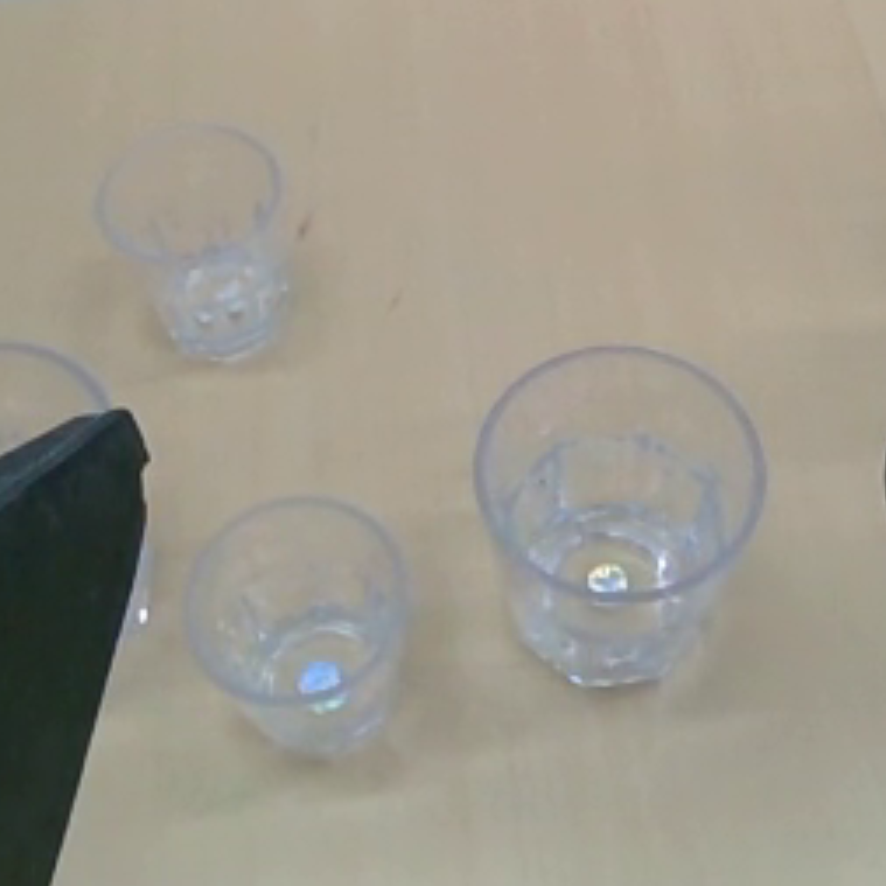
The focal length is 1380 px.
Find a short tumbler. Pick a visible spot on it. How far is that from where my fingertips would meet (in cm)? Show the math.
Where the fingertips would meet: at (515, 440), depth ≈ 14.9 cm
Short tumbler: at (618, 460), depth ≈ 45.2 cm
Ahead = object depth - fingertip depth = 45.2 - 14.9 = 30.3 cm
Right of the fingertips ≈ 2.2 cm
Down from the fingertips ≈ 4.0 cm
Total distance = √(ahead² + right² + down²) = √(30.3² + 2.2² + 4.0²) = 30.6 cm
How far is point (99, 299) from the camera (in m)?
0.535
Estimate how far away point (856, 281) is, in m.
0.546
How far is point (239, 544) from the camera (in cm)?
42.8
